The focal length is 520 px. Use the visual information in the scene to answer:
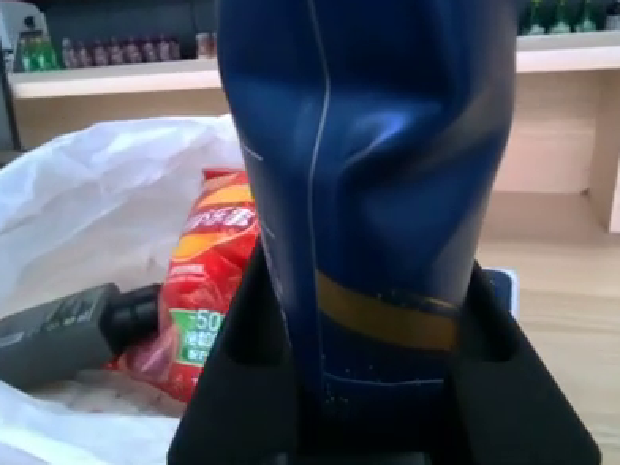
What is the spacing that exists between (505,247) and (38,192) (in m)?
0.401

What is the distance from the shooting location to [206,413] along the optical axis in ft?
0.234

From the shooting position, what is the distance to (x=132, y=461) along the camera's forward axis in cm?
26.2

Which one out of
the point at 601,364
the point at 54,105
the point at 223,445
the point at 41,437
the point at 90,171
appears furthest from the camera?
the point at 54,105

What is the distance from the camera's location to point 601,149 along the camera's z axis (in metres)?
0.514

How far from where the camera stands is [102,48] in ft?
6.124

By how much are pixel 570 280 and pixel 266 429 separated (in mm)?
427

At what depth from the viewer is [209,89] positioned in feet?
2.058

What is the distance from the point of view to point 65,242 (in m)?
0.434

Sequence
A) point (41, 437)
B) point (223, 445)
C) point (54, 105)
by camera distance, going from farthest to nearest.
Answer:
point (54, 105) > point (41, 437) > point (223, 445)

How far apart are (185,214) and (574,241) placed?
0.366m

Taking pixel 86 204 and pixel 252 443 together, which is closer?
pixel 252 443

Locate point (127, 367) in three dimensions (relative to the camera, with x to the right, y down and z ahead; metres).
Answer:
(-0.124, 0.092, 0.353)

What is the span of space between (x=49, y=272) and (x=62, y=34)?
181.2 cm

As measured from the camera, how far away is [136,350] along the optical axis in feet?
1.193

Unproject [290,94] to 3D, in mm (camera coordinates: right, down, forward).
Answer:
(-2, -15, 55)

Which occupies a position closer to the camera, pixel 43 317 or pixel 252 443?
pixel 252 443

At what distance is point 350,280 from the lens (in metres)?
0.061

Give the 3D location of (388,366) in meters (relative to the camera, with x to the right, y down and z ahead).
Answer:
(0.010, 0.018, 0.068)

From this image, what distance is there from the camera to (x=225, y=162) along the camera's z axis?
449 mm

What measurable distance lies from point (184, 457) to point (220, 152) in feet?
1.316

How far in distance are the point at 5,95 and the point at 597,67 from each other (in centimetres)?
64.4

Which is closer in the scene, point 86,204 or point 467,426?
point 467,426
